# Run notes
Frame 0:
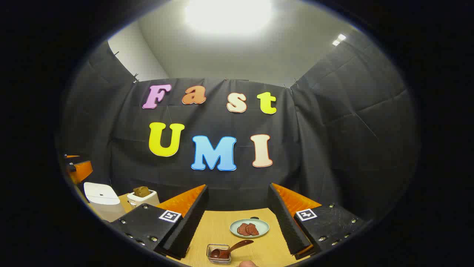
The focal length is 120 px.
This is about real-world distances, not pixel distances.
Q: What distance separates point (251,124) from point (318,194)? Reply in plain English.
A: About 834 mm.
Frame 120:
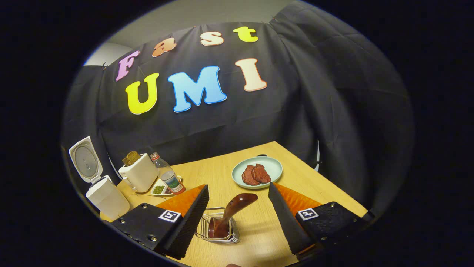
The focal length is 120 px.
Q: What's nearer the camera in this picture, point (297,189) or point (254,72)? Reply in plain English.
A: Point (297,189) is closer to the camera.
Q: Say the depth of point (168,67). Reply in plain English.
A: Roughly 639 mm from the viewpoint.
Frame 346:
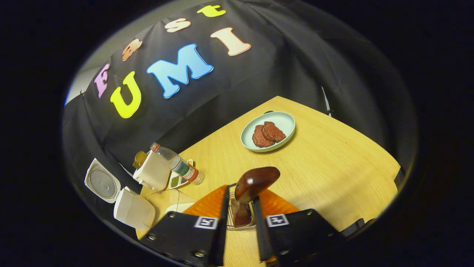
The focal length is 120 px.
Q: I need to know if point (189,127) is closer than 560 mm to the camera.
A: No.
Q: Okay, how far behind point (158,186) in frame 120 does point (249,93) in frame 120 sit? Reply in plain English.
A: Point (249,93) in frame 120 is farther by 286 mm.
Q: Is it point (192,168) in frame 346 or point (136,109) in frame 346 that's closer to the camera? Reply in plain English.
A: Looks like point (192,168) in frame 346.
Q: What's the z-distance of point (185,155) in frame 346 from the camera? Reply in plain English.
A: I'd estimate 656 mm.
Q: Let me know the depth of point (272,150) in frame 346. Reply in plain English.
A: 345 mm, roughly.
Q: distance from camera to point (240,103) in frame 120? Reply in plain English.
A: Depth: 745 mm.
